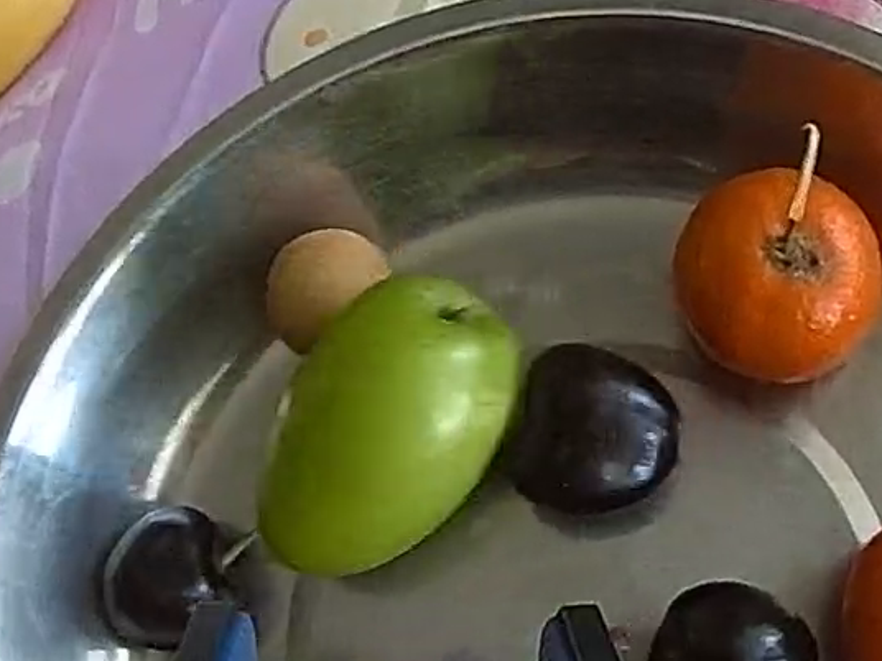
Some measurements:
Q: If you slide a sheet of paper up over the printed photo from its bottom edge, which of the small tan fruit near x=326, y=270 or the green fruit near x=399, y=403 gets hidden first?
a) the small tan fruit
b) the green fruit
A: b) the green fruit
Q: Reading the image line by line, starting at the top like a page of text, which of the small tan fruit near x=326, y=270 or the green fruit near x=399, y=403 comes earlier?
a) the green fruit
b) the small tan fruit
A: b) the small tan fruit
